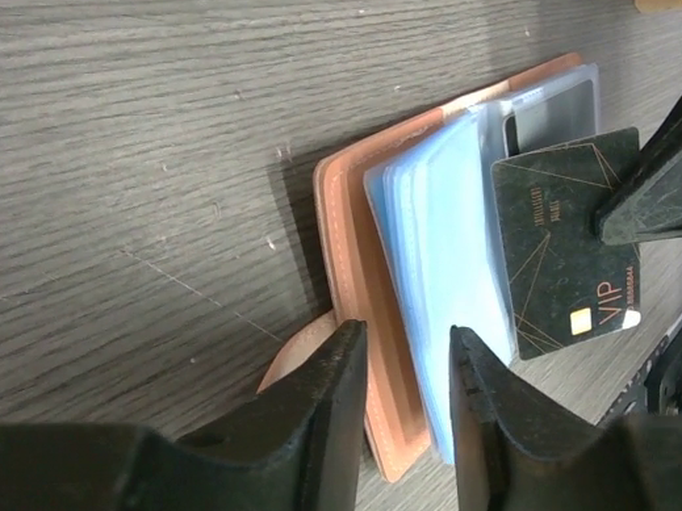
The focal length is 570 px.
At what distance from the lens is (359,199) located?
145mm

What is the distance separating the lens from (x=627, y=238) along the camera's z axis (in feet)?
0.636

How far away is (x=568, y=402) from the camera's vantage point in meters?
0.277

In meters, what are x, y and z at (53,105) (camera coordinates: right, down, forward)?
(-0.051, -0.027, 0.109)

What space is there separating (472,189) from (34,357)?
0.125 m

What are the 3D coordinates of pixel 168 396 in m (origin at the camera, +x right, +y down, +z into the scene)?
(-0.038, 0.031, 0.131)

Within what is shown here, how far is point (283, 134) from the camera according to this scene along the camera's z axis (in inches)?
5.61

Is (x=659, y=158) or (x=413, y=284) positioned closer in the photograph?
(x=413, y=284)

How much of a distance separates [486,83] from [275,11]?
89mm

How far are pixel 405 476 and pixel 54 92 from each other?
6.03 inches

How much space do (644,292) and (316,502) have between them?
1.079ft

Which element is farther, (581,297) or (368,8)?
(581,297)

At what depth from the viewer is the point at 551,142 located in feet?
0.659

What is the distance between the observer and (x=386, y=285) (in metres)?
0.158

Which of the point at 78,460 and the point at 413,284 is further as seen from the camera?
the point at 413,284

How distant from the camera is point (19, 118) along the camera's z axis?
10.6cm

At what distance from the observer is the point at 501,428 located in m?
0.074
